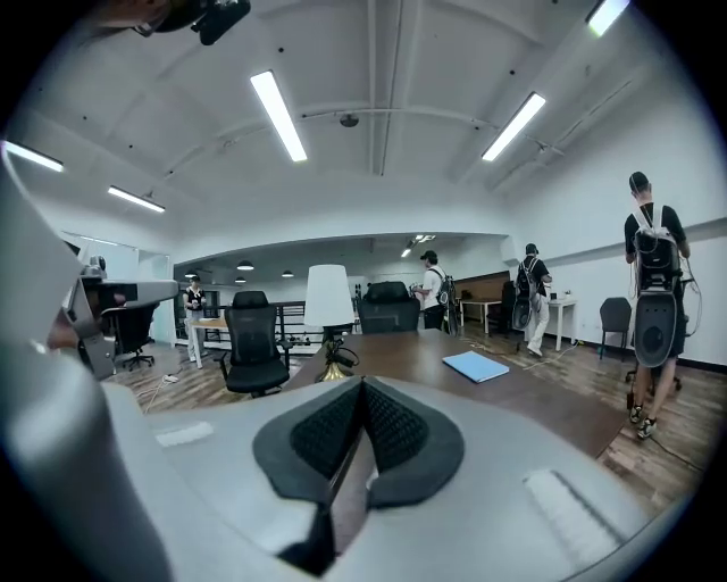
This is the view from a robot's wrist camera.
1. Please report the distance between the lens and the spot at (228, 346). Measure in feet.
11.0ft
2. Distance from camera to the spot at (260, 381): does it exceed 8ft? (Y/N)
N
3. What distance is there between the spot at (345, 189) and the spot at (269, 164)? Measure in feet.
5.4ft
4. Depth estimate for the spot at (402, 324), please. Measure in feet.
4.6ft
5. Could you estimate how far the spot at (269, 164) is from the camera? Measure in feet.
8.9ft
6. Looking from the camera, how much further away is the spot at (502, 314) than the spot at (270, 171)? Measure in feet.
1.7ft
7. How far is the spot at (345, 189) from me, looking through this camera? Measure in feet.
10.3ft
